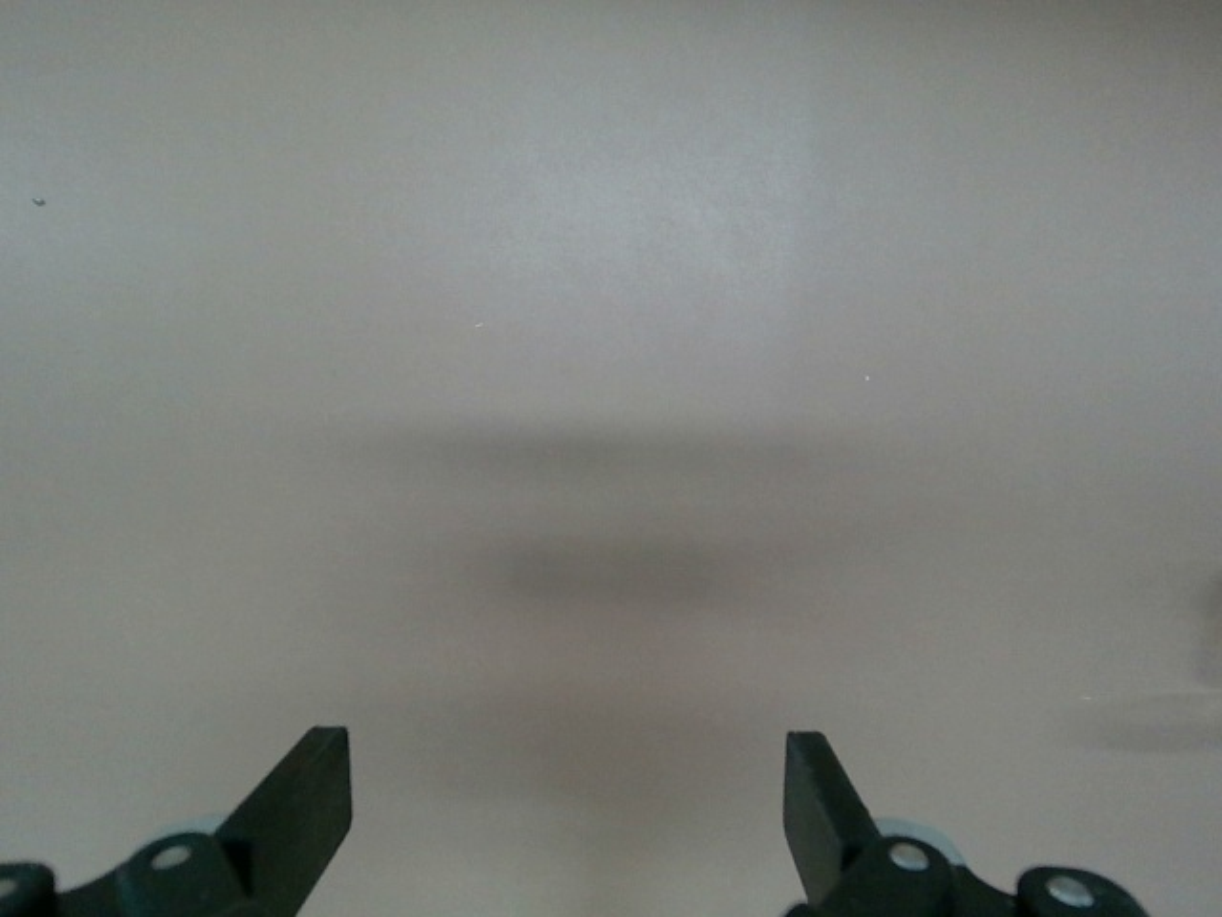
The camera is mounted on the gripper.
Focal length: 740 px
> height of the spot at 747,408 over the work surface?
0.0 cm.
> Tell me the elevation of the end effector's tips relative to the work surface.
37.9 cm.
